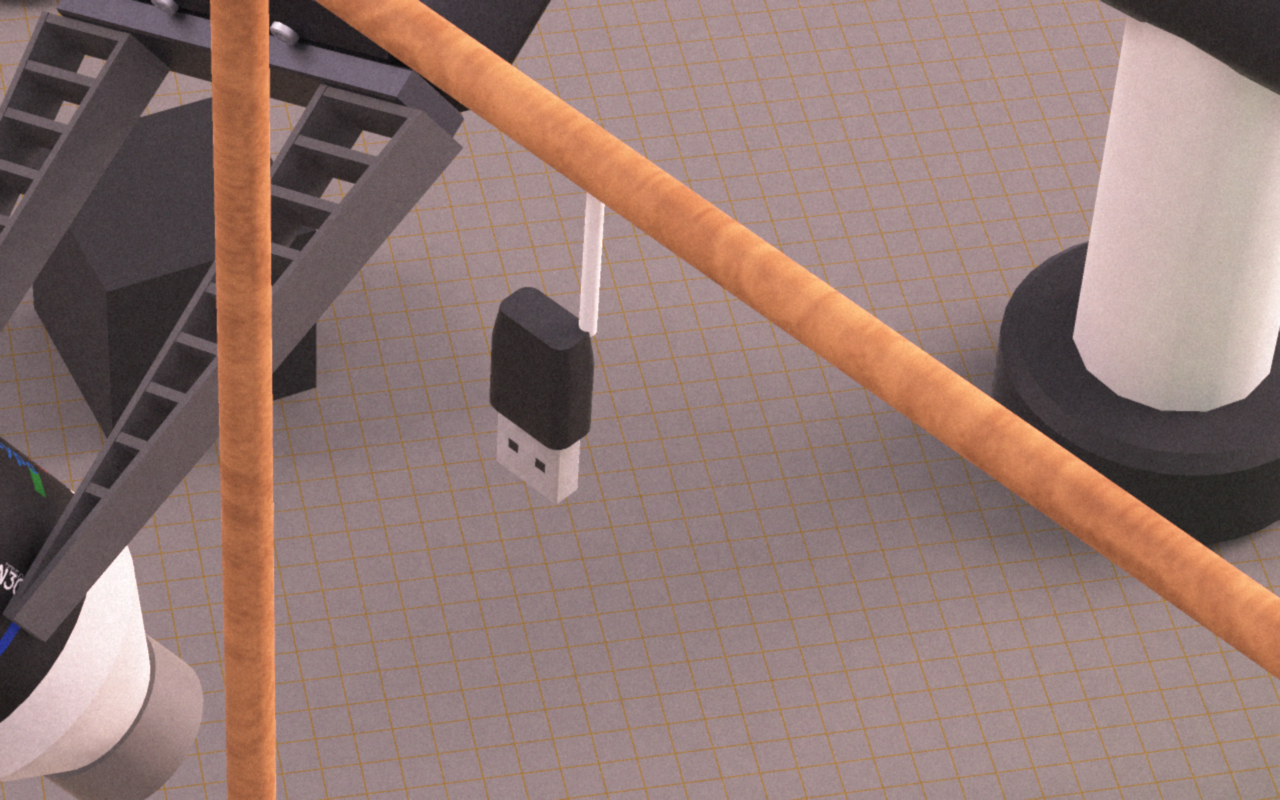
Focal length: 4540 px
### Estimate the camera's range to the plug @ column 541, row 391. Give it in centimeters. Round it.
62 cm.

### From the camera, how far is the spot at pixel column 1240, row 50, in centimeters? Round it.
108 cm.

### Can you measure the plug @ column 541, row 391 to the spot at pixel column 1110, row 35, in centimeters? Round it.
74 cm.

